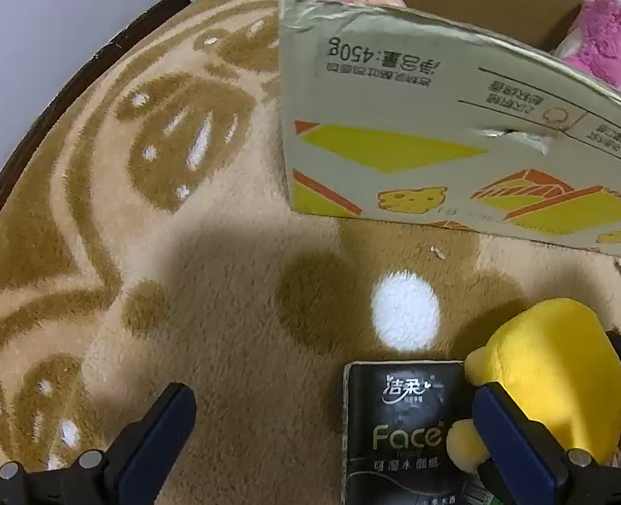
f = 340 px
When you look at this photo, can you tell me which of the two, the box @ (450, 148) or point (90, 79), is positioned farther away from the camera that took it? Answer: point (90, 79)
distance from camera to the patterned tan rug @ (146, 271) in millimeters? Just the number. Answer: 144
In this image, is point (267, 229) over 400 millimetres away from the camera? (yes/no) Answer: No
